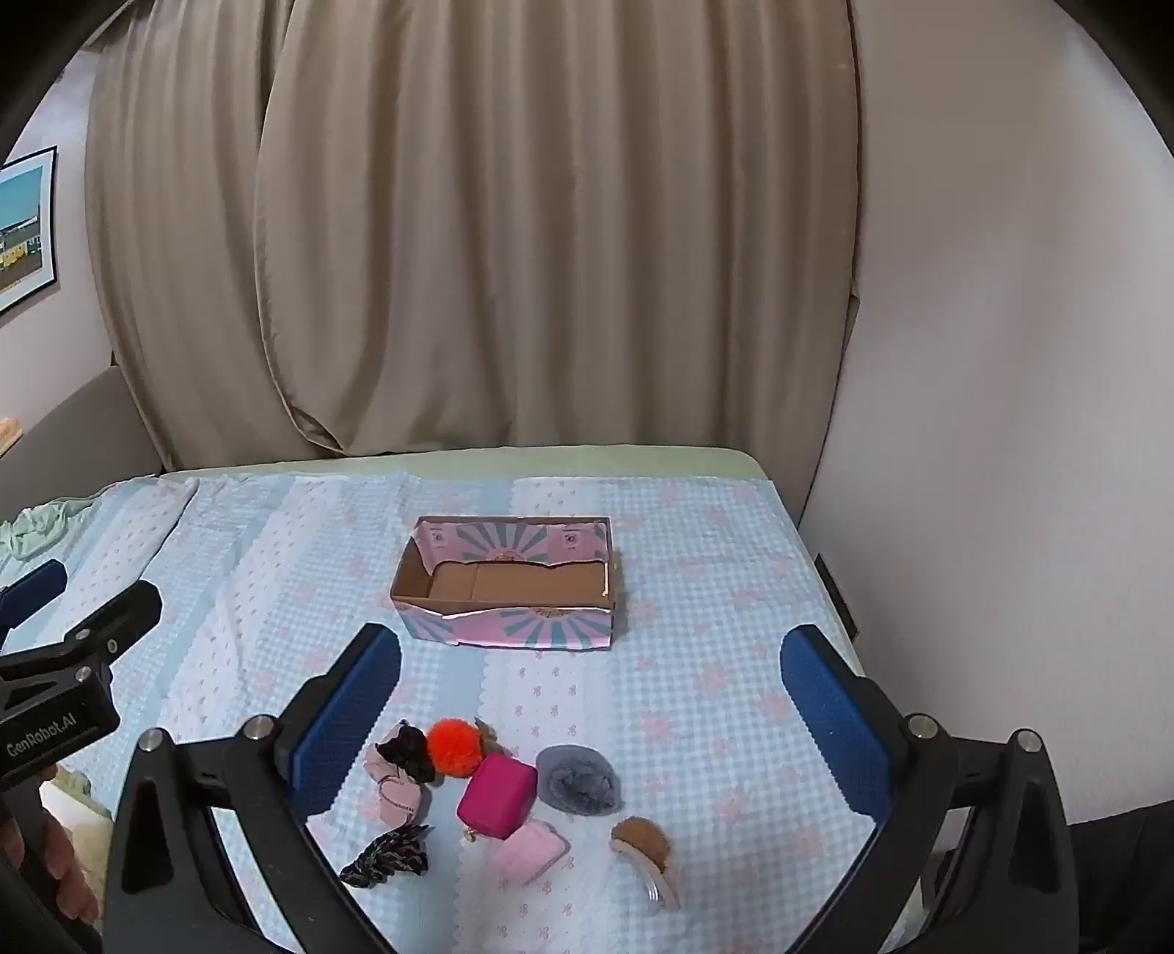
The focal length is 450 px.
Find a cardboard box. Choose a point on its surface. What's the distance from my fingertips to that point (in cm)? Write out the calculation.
Where the fingertips would meet: at (591, 627), depth ~ 12.9 cm
Cardboard box: at (475, 581), depth ~ 72.9 cm
Ahead = object depth - fingertip depth = 72.9 - 12.9 = 60.0 cm
Right of the fingertips ~ -19.0 cm
Down from the fingertips ~ 9.5 cm
Straight-line distance = sqrt(ahead**2 + right**2 + down**2) = sqrt(60.0**2 + (-19.0)**2 + 9.5**2) = 63.6 cm
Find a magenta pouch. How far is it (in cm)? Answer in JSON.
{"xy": [503, 787], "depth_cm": 43.5}
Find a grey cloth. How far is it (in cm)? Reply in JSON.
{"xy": [577, 780], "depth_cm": 41.7}
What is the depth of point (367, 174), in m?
0.65
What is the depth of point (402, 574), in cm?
63.1
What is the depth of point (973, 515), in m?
0.49
